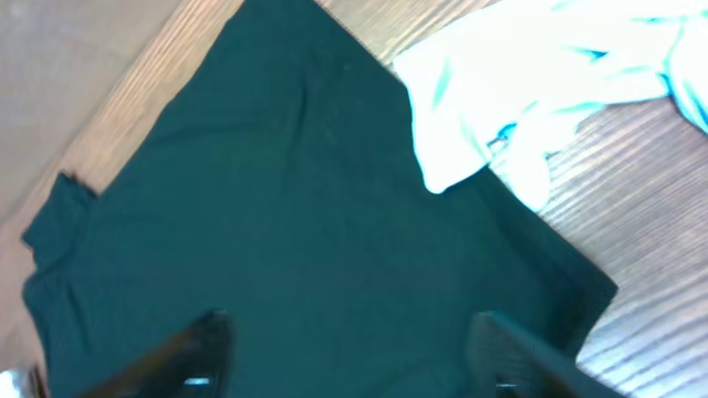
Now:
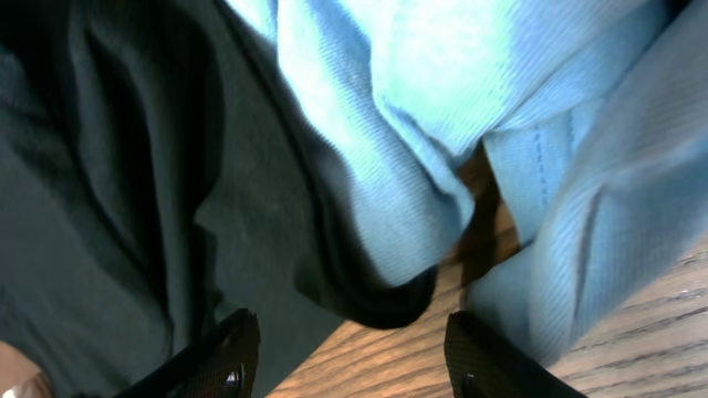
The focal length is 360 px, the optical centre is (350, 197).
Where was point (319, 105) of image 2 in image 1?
[446, 123]
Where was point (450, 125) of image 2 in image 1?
[490, 131]
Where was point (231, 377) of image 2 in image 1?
on the gripper
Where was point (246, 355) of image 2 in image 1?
on the gripper
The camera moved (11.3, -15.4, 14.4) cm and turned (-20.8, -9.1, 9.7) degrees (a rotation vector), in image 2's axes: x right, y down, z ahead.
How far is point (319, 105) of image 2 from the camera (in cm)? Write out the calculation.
Match in image 1: (446, 123)
Lens distortion: small
Corrected for the turn = (446, 123) rotated by (20.8, 9.1, -9.7) degrees = (504, -67)
Parallax in x = 504 − 319 = 185 px
Pixels from centre = 504 − 350 = 154 px
Depth = (focal length × move right − pixels from centre × move ahead) / parallax = (360 × 11.3 − 154 × 14.4) / 185 = (4068 − 2217.6) / 185 = 1850.4 / 185 = 10.0 cm
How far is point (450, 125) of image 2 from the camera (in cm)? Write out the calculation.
Match in image 1: (490, 131)
Lens distortion: small
Corrected for the turn = (490, 131) rotated by (20.8, 9.1, -9.7) degrees = (563, -71)
Parallax in y = -71 − 125 = -196 px
Pixels from centre = -71 − 197 = -268 px
Depth = (focal length × move down − pixels from centre × move ahead) / parallax = (360 × (-15.4) − (-268) × 14.4) / (-196) = (-5544 − (-3859.2)) / (-196) = -1684.8 / (-196) = 8.6 cm
